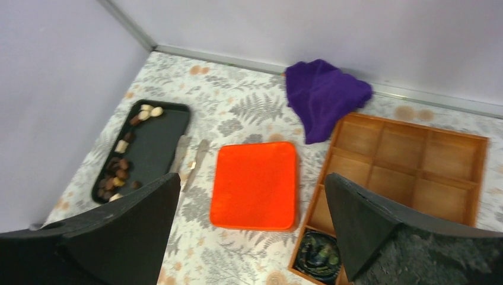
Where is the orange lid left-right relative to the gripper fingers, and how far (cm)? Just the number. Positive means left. -0.1
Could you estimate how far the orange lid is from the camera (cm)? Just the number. 53.4
